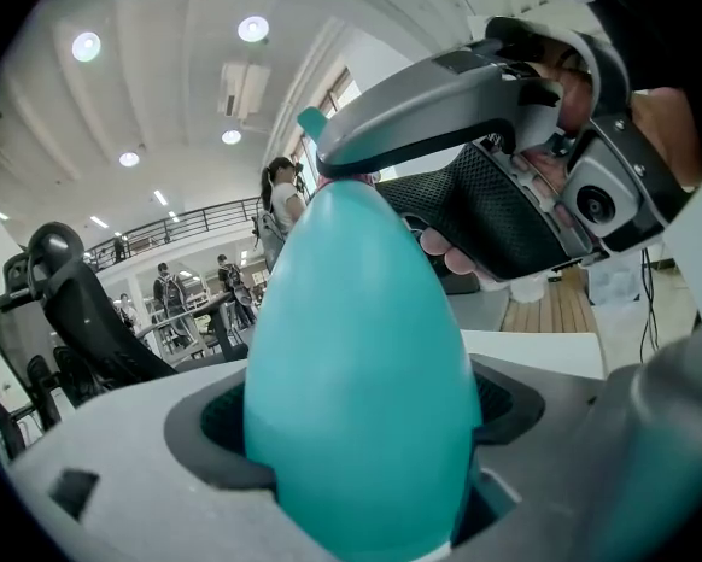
I'd like the distance from the camera to pixel column 323, row 109. In m, please.
=> 3.38
I'd like the distance from the camera to pixel column 267, row 148. In m, please.
=> 4.53
I'd like the distance from the camera to pixel column 297, row 109. In m, please.
=> 3.37
I'd like the distance from the camera to pixel column 264, row 134. In m, please.
=> 4.30
